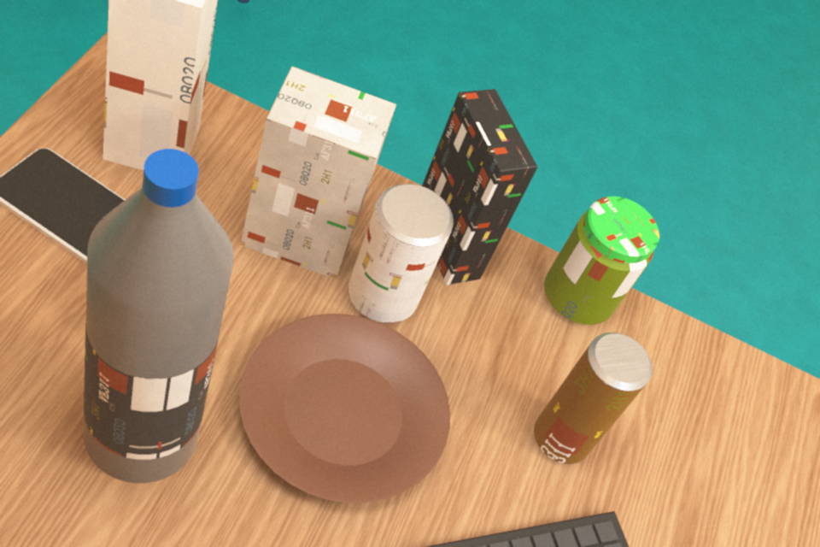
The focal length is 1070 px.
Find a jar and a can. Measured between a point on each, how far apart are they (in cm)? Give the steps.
Jar: at (601, 260), depth ~ 93.8 cm
Can: at (592, 397), depth ~ 83.2 cm
Offset across the image ~ 11.2 cm
Depth offset = 93.8 - 83.2 = 10.6 cm
Straight-line distance = sqrt(offset across the image**2 + depth offset**2) = sqrt(11.2**2 + 10.6**2) = 15.4 cm
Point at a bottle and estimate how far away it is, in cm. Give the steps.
Position in the image: (153, 322)
Edge pixels: (86, 313), (222, 317)
Span in the image = sqrt((222 - 86)**2 + (317 - 313)**2) = 136 px
Real span ~ 8.4 cm
Depth = focal length * real span / span in the image = 1070 * 8.4 / 136 = 66.1 cm
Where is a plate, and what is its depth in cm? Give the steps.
Position in the image: (344, 408)
Edge pixels: (240, 408), (448, 408)
Span in the image = 448 - 240 = 208 px
Real span ~ 17.5 cm
Depth = focal length * real span / span in the image = 1070 * 17.5 / 208 = 90.0 cm
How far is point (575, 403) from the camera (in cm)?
85.0
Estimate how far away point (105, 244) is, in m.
0.63
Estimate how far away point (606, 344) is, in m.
0.83
